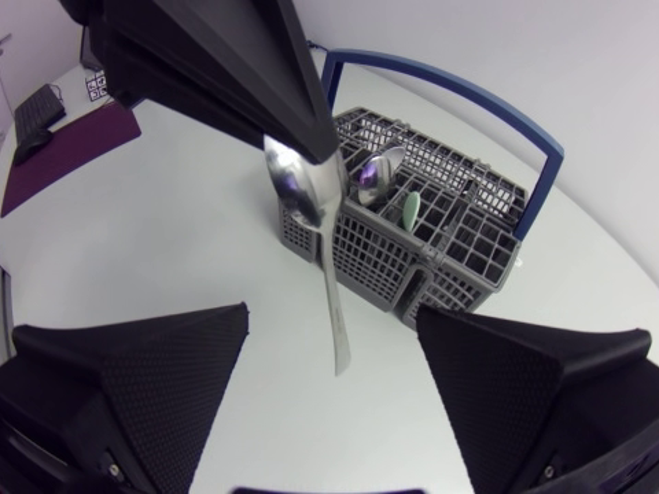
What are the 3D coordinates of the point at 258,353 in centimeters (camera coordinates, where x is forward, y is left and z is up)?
(28.0, 6.7, -10.1)

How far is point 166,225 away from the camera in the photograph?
1.186 feet

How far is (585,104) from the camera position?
37.4 centimetres

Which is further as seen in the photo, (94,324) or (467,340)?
(94,324)

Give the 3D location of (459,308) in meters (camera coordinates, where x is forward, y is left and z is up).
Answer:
(0.244, -0.109, -0.052)

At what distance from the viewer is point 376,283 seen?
0.953 feet

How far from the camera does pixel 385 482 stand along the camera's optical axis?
21.2 cm

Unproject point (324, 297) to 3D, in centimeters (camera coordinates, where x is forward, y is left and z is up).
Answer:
(32.3, 0.5, -5.2)

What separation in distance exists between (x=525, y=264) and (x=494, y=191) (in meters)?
0.170

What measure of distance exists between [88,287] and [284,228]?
259 mm

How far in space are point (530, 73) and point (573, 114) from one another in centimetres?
11.2

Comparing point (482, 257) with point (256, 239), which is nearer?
point (482, 257)

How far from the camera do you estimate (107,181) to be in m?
0.403

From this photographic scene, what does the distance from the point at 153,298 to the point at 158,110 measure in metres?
0.449

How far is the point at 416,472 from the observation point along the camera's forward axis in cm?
21.8

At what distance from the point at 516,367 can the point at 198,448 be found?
86mm

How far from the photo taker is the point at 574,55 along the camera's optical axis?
0.336m

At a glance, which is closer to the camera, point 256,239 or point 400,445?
point 400,445

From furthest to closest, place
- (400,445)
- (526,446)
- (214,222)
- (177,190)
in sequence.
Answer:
1. (177,190)
2. (214,222)
3. (400,445)
4. (526,446)

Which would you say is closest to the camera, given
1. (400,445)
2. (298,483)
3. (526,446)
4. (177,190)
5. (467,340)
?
(526,446)

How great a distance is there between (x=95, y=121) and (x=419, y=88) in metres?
0.759

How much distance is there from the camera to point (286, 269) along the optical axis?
340 millimetres

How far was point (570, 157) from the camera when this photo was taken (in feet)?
1.486
